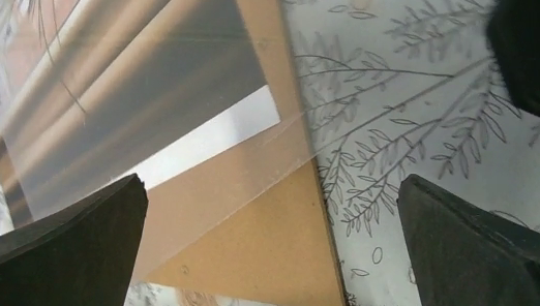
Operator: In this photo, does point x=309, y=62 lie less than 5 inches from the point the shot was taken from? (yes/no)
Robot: No
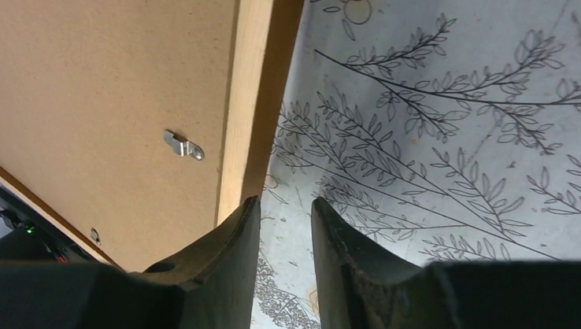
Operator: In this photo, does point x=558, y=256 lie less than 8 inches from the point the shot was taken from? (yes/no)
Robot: Yes
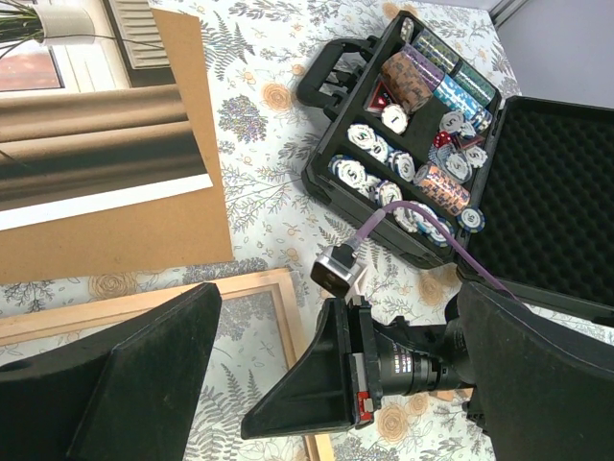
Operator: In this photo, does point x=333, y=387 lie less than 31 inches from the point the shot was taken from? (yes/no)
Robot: Yes
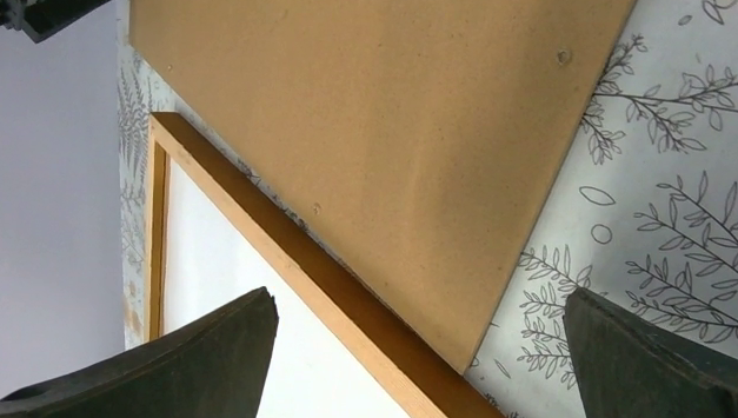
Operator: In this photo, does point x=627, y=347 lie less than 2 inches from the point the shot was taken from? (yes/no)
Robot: No
